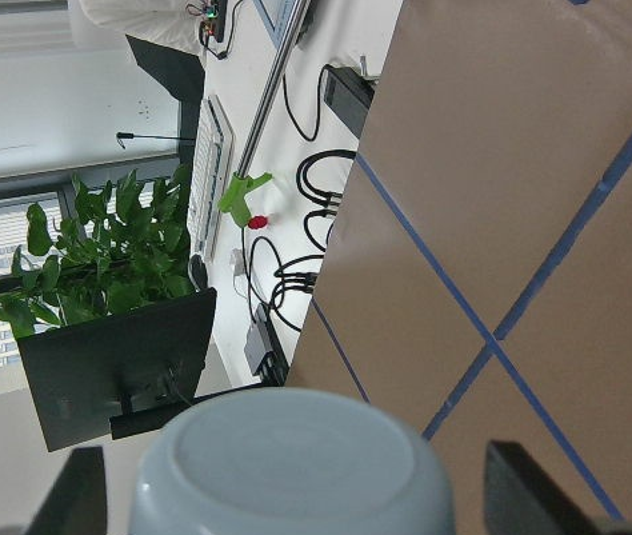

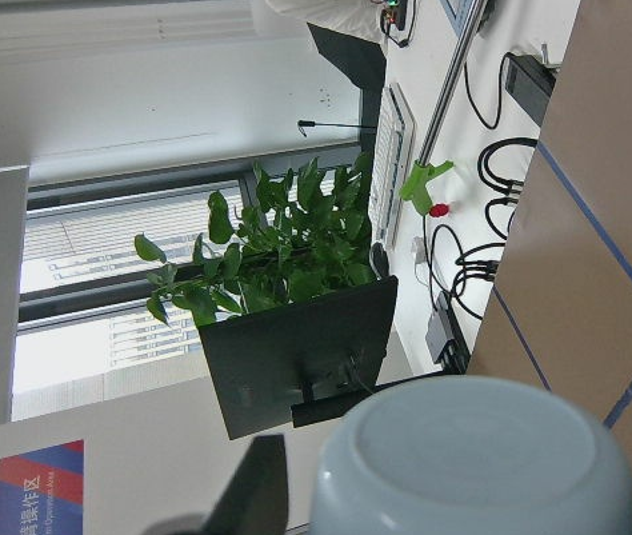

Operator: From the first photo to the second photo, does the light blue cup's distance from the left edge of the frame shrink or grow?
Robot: grow
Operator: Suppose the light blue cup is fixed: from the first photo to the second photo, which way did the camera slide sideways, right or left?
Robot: left
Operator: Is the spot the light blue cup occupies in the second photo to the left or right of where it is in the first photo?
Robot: right
